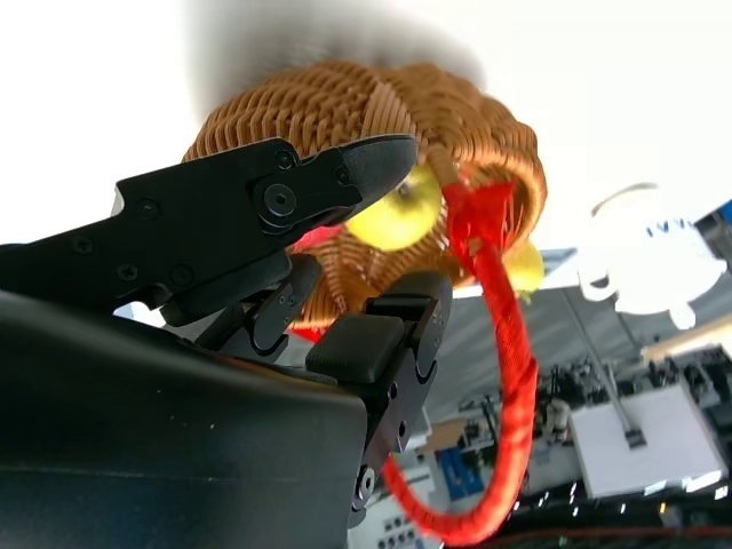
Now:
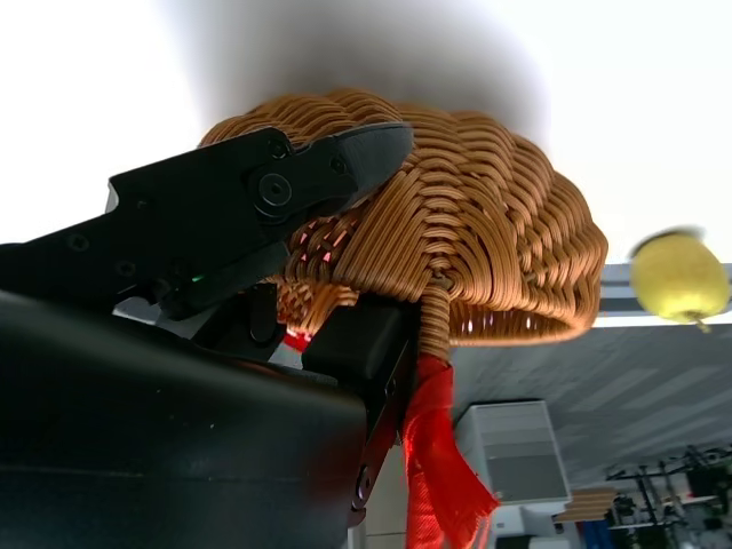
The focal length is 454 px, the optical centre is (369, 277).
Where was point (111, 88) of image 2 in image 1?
[48, 130]
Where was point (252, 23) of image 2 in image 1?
[196, 88]
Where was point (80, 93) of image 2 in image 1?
[13, 132]
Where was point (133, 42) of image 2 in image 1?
[79, 97]
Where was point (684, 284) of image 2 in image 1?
[515, 269]
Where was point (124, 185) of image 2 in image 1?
on the gripper
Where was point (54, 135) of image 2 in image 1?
out of view
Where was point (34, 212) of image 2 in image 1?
out of view
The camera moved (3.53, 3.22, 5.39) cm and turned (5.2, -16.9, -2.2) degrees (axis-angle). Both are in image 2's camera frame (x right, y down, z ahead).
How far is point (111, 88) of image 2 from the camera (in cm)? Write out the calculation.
Same point in image 1: (48, 130)
Lens distortion: small
Without the rotation = (48, 130) rotated by (-5.2, 16.9, 2.2) degrees = (227, 183)
Parallax in x = 227 − 111 = 116 px
Pixels from centre = 227 − 369 = -142 px
Depth = (focal length × move right − pixels from centre × move ahead) ÷ parallax = (454 × 3.53 − (-142) × 5.39) ÷ 116 = (1602.62 − (-765.38)) ÷ 116 = 2368 ÷ 116 = 20.4 cm
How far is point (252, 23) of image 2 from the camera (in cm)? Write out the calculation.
Same point in image 1: (196, 88)
Lens distortion: small
Without the rotation = (196, 88) rotated by (-5.2, 16.9, 2.2) degrees = (346, 141)
Parallax in y = 141 − 23 = 118 px
Pixels from centre = 141 − 277 = -136 px
Depth = (focal length × move down − pixels from centre × move ahead) ÷ parallax = (454 × 3.22 − (-136) × 5.39) ÷ 118 = (1461.88 − (-733.04)) ÷ 118 = 2194.92 ÷ 118 = 18.6 cm
